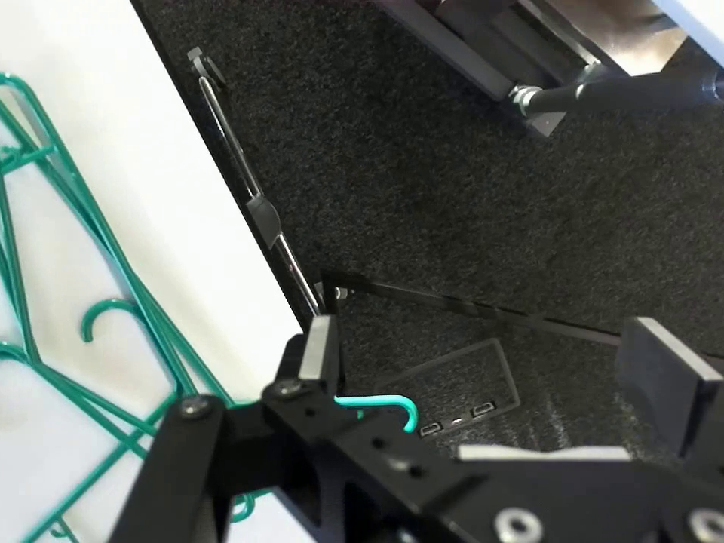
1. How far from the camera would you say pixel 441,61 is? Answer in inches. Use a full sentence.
Along the camera's viewing axis, pixel 441,61 is 43.9 inches out.
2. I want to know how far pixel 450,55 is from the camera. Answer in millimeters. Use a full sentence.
From the lens, pixel 450,55 is about 1037 millimeters away.
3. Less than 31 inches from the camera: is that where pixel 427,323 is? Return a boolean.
False
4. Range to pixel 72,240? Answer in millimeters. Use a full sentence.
The estimated depth of pixel 72,240 from the camera is 432 millimeters.
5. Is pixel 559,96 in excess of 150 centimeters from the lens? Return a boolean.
False
